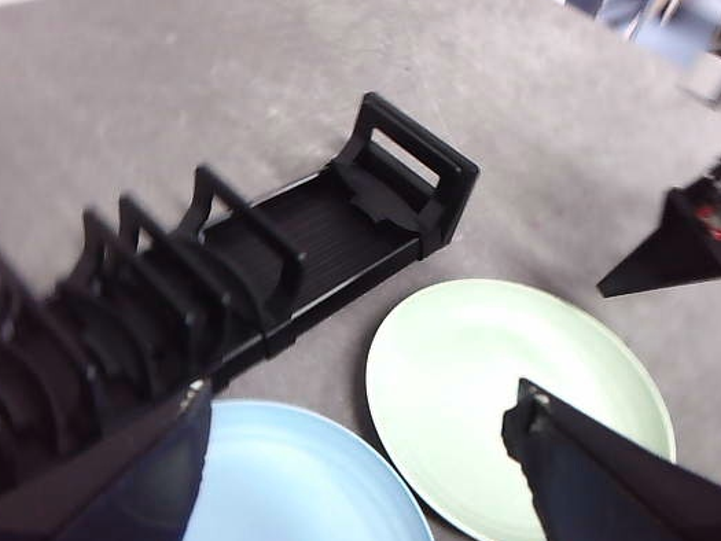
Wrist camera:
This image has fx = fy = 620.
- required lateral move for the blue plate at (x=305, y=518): left
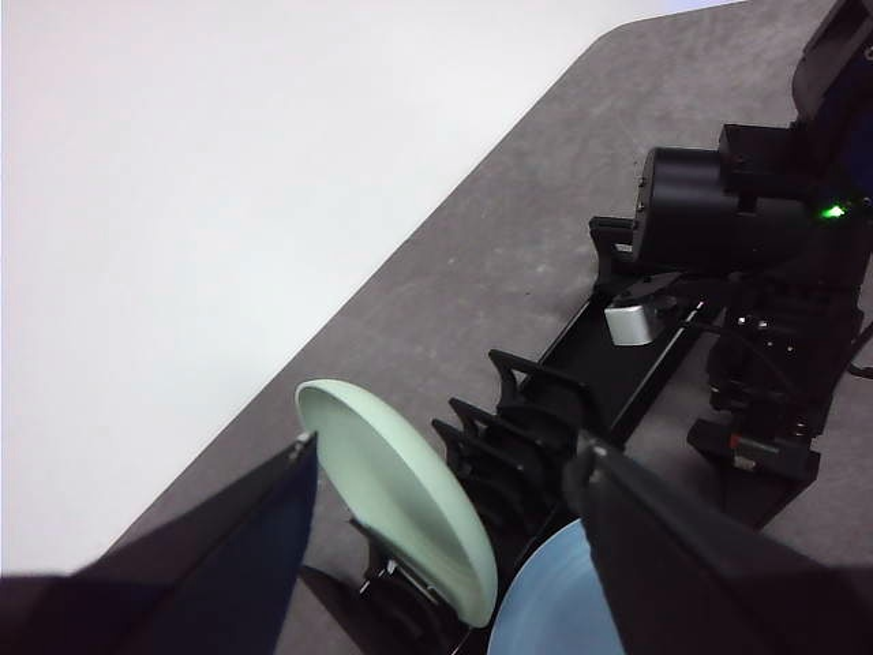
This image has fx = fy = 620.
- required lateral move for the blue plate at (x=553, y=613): right
